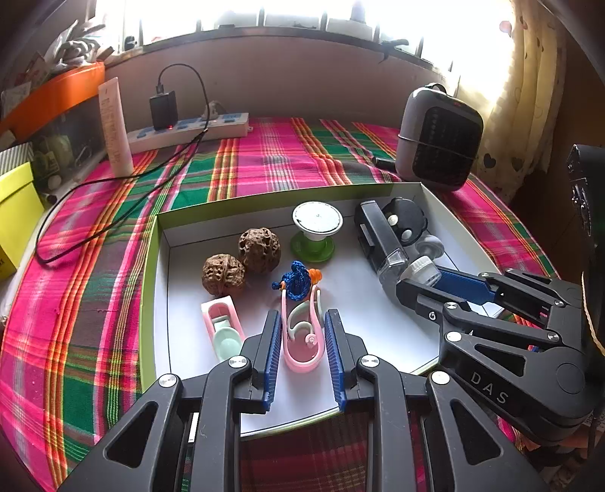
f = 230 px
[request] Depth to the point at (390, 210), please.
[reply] approximately 19.1 cm
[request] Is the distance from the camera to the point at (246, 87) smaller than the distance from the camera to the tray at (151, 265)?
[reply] no
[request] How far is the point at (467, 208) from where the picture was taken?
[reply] approximately 26.3 cm
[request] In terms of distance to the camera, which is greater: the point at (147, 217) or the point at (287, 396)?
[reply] the point at (147, 217)
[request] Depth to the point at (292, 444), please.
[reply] approximately 9.2 cm
